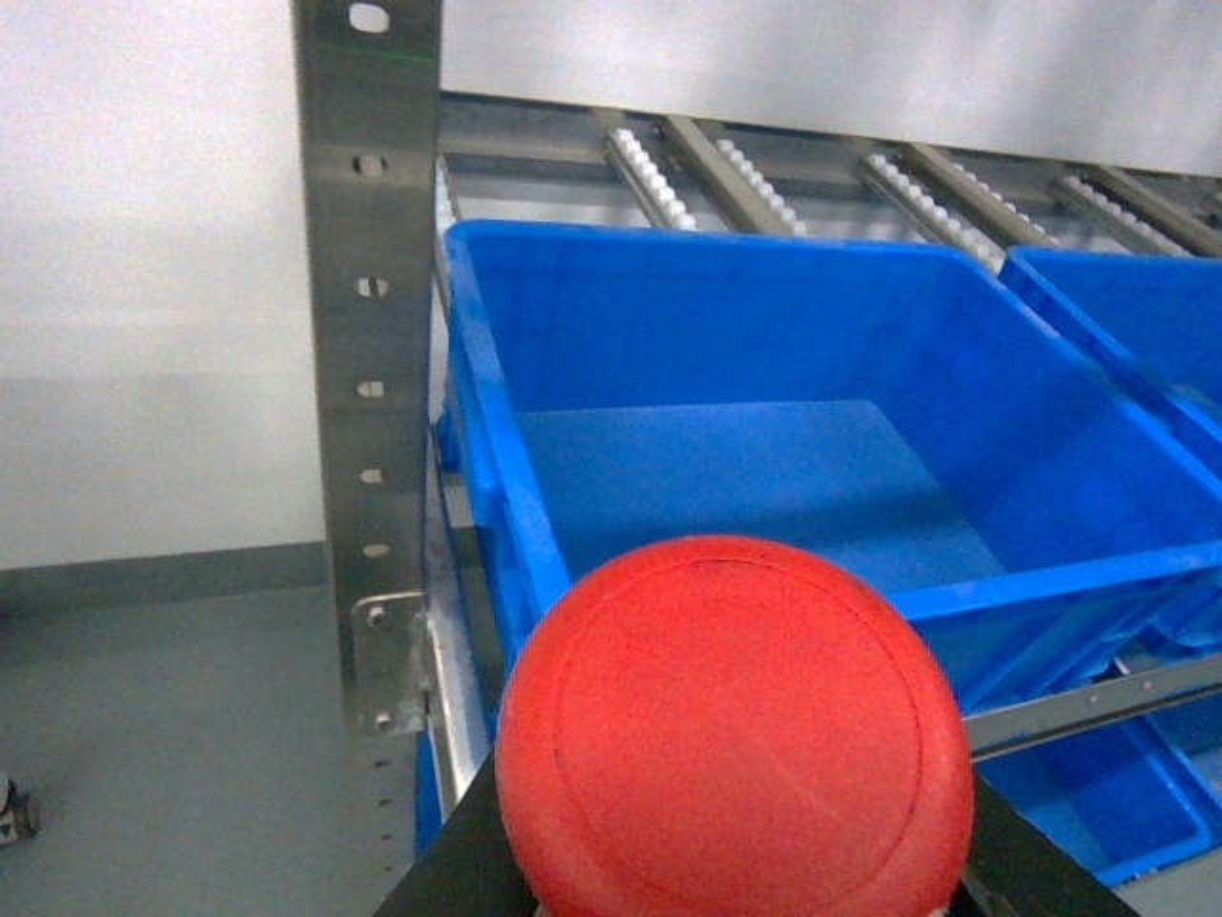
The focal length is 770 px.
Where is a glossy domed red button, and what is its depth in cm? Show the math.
Position in the image: (732, 736)
Endpoints: (501, 726), (961, 726)
Size in pixels = 961 - 501 = 460 px
Actual size: about 3.8 cm
Depth = focal length * actual size / size in pixels = 770 * 3.8 / 460 = 6.4 cm
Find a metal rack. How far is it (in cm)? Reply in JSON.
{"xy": [375, 276], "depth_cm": 32.1}
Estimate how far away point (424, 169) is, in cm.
29.7
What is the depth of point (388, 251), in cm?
31.6
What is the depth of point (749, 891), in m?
0.060
